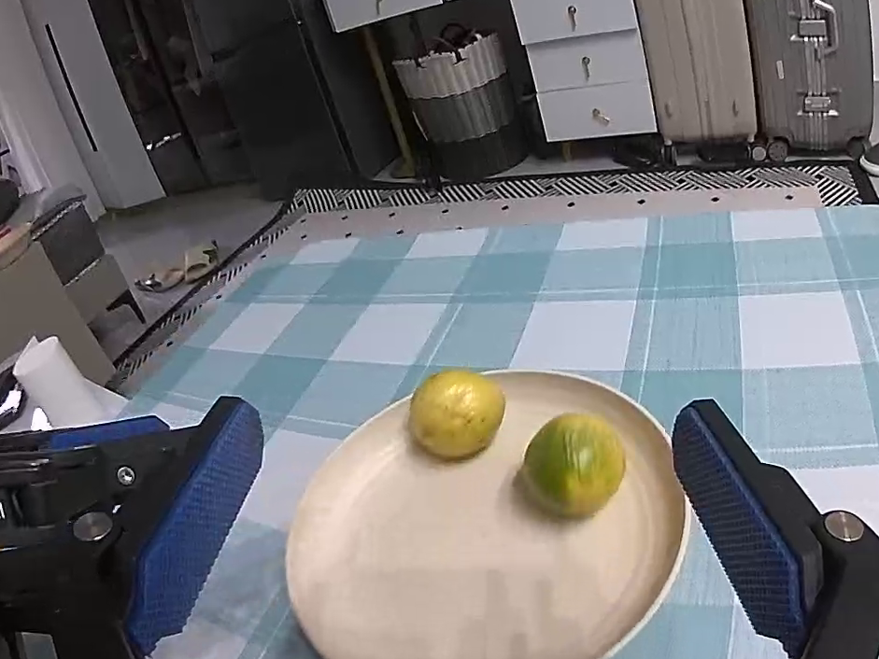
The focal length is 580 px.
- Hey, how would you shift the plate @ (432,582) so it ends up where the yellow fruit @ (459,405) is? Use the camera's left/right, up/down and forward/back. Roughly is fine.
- 1 cm to the right, 8 cm up, 4 cm forward
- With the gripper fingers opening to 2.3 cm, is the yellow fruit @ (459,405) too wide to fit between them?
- yes
